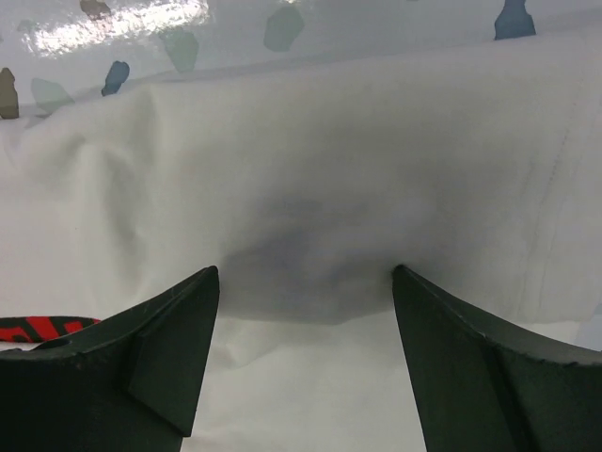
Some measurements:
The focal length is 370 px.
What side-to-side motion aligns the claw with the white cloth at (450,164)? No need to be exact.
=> 5 centimetres right.
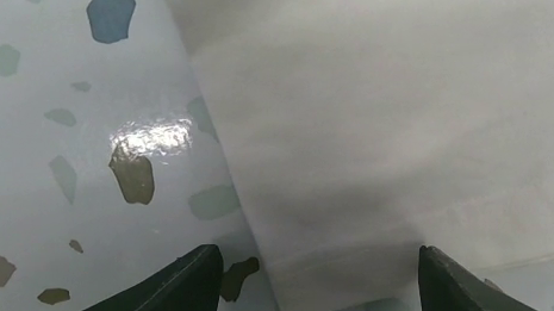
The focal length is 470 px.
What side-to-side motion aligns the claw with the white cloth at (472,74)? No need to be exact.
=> 5 centimetres right.
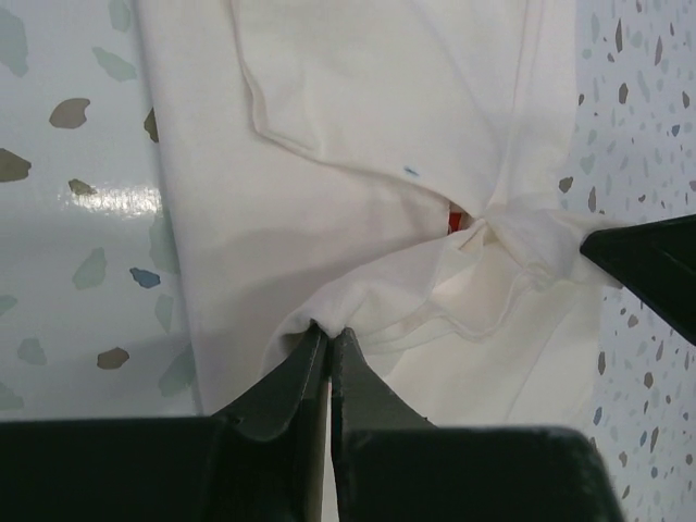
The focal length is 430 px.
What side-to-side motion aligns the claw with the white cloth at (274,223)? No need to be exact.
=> 3 centimetres left.
